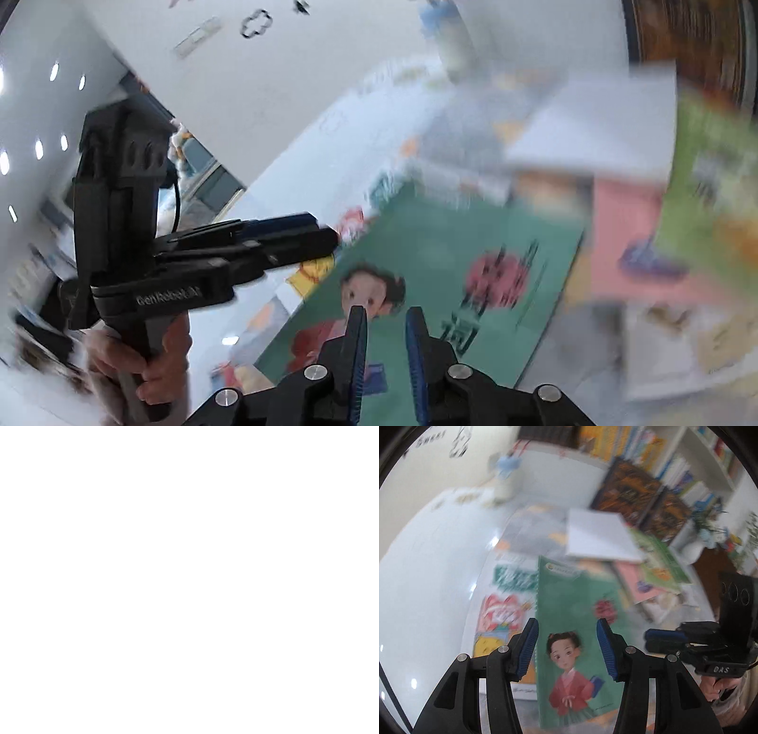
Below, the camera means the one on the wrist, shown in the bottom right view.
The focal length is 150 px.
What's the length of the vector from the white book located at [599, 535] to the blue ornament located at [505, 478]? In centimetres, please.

About 29.0 cm.

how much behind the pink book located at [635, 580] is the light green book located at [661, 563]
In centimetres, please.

My estimate is 7.7 cm.

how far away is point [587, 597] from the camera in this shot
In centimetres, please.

I'd estimate 24.4 cm.

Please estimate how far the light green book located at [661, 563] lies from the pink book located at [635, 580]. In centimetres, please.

16.0 cm or so.

